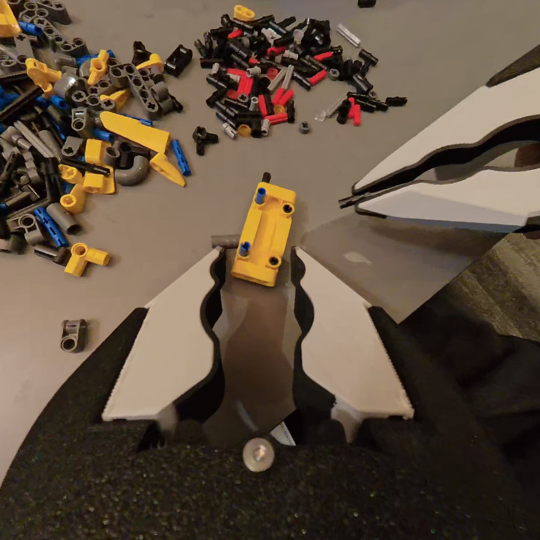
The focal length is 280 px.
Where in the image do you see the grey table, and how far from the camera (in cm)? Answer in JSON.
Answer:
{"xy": [145, 291], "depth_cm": 14.1}

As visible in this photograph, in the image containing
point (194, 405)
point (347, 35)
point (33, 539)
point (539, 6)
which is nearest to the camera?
point (33, 539)

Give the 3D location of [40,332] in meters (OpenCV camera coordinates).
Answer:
(-0.109, 0.029, 0.126)

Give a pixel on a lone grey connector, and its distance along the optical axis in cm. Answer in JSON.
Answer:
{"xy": [74, 335], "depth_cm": 12.3}

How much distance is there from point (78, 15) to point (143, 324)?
23.3 cm

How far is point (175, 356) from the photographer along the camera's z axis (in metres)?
0.074

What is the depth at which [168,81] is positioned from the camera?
18.5 cm

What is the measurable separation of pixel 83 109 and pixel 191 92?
6.9cm

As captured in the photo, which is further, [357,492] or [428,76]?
[428,76]

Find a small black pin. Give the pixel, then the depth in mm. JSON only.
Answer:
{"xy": [349, 201], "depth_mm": 145}

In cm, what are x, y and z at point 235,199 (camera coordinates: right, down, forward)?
(-2.1, -4.3, 16.8)

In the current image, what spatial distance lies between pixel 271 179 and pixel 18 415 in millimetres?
175

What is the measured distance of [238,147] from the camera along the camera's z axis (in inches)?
7.10

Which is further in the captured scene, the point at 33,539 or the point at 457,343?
the point at 457,343

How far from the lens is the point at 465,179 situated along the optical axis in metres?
0.120

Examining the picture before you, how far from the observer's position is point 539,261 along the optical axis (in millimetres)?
1165

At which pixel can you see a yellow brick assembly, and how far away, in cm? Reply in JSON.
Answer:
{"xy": [264, 234], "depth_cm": 15.5}

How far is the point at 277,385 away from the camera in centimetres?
14.0

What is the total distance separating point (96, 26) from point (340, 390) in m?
0.265

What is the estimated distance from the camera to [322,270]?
115mm

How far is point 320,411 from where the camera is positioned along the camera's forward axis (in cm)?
7.0
